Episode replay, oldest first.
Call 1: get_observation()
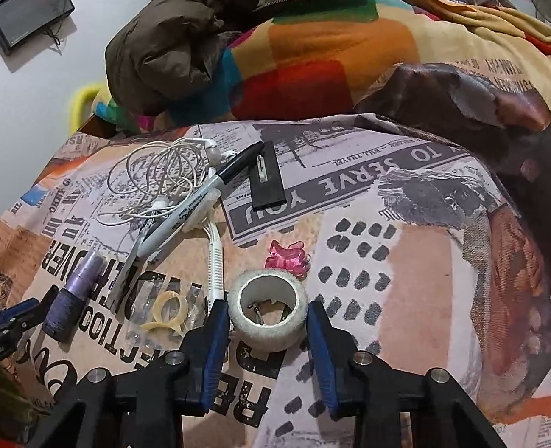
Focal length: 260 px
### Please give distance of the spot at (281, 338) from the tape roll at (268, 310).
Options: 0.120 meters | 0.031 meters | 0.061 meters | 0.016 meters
0.031 meters

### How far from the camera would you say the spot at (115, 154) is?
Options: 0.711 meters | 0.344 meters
0.344 meters

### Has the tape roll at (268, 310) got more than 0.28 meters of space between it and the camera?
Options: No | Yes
No

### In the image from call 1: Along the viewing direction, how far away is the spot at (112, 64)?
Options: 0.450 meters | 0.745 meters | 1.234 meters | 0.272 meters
0.272 meters

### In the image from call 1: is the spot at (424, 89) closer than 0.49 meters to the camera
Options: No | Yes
Yes

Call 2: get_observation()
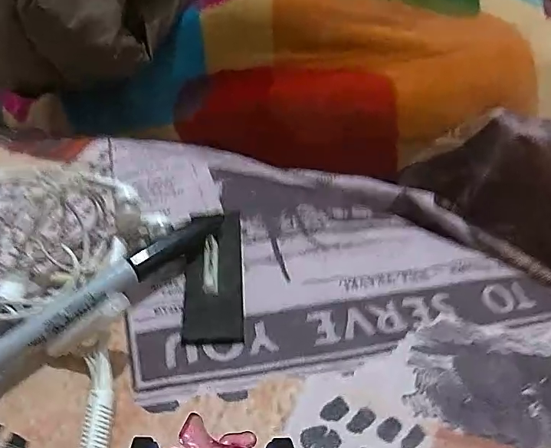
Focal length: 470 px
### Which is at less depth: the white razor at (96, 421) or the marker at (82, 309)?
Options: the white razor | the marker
the white razor

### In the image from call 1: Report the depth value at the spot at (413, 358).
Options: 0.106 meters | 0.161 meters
0.106 meters

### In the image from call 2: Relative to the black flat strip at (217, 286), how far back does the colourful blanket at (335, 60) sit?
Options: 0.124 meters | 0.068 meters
0.124 meters

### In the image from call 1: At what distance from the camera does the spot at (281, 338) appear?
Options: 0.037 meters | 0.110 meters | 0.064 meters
0.110 meters

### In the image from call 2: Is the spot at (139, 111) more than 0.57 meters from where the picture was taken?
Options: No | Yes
No

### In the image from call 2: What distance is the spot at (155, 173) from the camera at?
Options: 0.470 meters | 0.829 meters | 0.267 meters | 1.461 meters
0.267 meters

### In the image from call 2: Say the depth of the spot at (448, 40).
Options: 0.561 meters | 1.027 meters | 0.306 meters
0.306 meters

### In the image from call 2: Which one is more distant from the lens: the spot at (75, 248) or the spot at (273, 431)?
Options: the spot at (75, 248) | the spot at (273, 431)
the spot at (75, 248)

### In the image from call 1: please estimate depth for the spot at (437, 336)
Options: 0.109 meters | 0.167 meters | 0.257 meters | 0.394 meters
0.109 meters

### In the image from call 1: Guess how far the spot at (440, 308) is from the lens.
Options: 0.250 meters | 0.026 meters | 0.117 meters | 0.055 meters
0.117 meters

